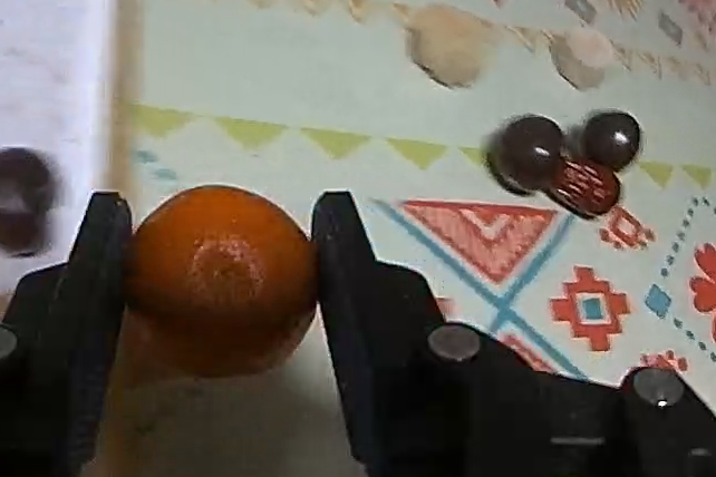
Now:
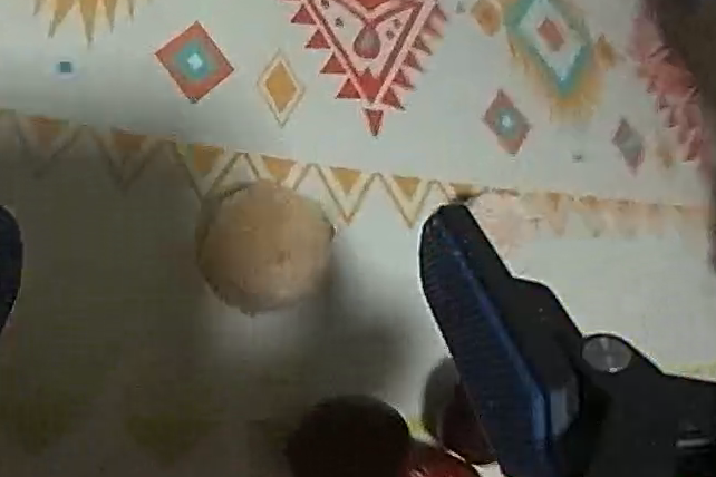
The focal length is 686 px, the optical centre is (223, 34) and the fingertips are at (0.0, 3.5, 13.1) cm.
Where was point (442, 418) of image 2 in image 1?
[581, 146]
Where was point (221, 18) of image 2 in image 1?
out of view
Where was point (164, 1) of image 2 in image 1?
out of view
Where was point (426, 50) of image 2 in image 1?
out of view
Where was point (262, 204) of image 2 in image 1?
[446, 28]
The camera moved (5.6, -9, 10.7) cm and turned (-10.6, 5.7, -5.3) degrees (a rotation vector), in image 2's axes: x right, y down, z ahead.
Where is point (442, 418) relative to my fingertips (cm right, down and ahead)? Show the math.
In image 1: (581, 146)
Lens distortion: too large to triangulate
Estimated depth ≈ 15.2 cm
Right of the camera ≈ 5.7 cm
Down from the camera ≈ 10.0 cm
Offset = (right, down, depth) − fingertips = (5.7, 10.0, 15.2) − (0.0, 3.5, 13.1) = (5.7, 6.5, 2.1) cm
If I closed now, would that point be between the fingertips? no
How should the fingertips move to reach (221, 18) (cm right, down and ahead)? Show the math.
In image 1: out of view, so can't triangulate
Estimated depth ≈ 20.4 cm
Right of the camera = (x − centre x) × depth / focal length = (221 − 223) × 20.4 / 686 = -0.1 cm
Down from the camera = (y − centre y) × depth / focal length = (18 − 34) × 20.4 / 686 = -0.5 cm
Offset = (right, down, depth) − fingertips = (-0.1, -0.5, 20.4) − (0.0, 3.5, 13.1) = (-0.1, -4.0, 7.3) cm
If I closed now, would that point be between the fingertips? no
